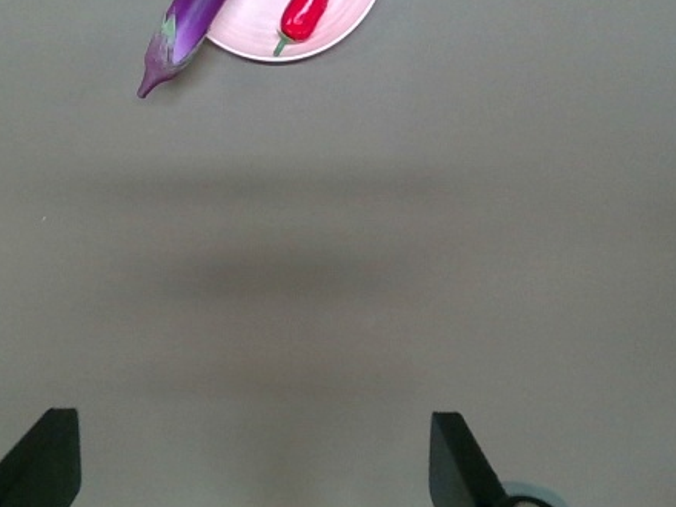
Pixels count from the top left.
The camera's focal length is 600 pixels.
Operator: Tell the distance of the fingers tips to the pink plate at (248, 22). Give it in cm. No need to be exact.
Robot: That's about 44 cm.
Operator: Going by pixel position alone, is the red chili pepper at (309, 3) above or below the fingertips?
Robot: The red chili pepper at (309, 3) appears above the fingertips in the photo.
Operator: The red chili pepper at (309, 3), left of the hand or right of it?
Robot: That's right.
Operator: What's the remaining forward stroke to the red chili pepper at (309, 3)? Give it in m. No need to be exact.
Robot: 0.38 m or so.
